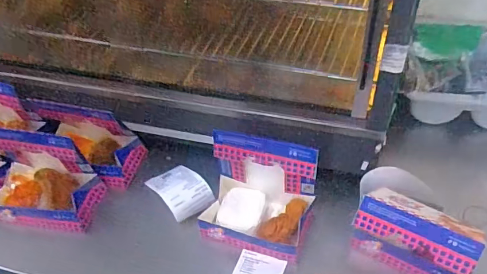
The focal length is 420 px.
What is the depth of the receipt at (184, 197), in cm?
78.5
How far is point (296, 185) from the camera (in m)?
0.64
